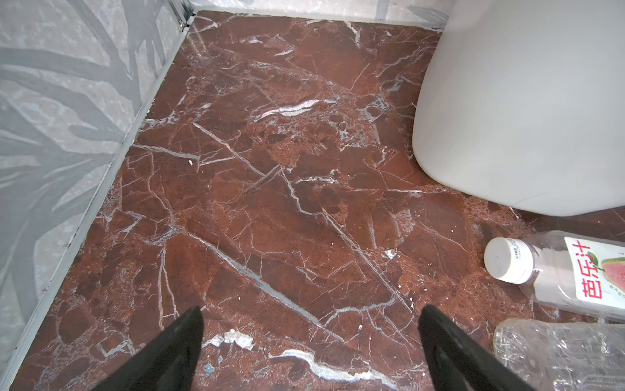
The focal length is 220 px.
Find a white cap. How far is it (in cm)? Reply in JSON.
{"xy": [508, 259], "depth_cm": 20.4}
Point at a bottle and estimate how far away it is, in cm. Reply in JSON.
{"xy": [567, 269], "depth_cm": 19.3}
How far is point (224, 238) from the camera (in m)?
0.26
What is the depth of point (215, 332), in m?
0.23
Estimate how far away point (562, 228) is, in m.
0.25
